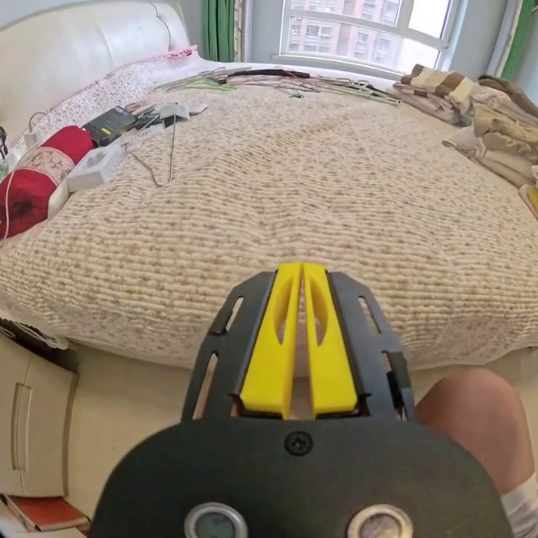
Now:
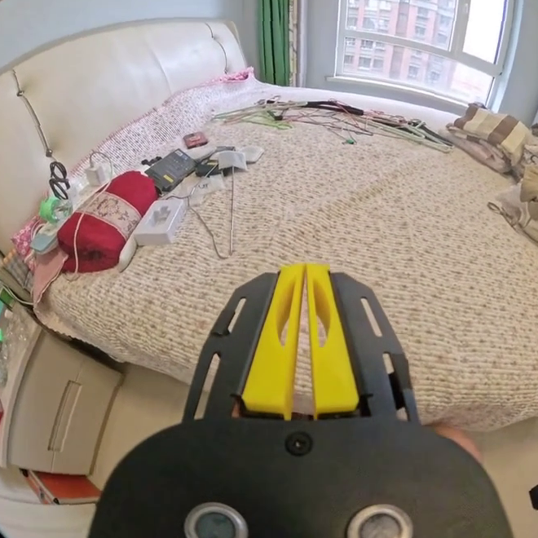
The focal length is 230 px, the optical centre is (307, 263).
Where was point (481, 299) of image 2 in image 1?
[455, 209]
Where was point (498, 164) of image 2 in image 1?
[447, 114]
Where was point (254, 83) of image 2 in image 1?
[198, 60]
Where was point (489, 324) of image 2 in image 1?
[470, 230]
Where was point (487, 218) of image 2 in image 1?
[443, 151]
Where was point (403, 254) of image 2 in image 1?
[364, 170]
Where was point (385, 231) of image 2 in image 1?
[342, 154]
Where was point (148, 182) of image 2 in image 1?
[85, 135]
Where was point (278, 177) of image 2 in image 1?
[223, 120]
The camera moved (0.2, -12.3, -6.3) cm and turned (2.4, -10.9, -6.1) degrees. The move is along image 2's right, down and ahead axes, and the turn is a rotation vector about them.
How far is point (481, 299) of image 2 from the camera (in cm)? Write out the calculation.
Same point in image 1: (455, 209)
Lens distortion: too large to triangulate
Depth ≈ 37.1 cm
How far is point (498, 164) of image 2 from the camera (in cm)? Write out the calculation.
Same point in image 1: (447, 114)
Lens distortion: too large to triangulate
Depth ≈ 72.8 cm
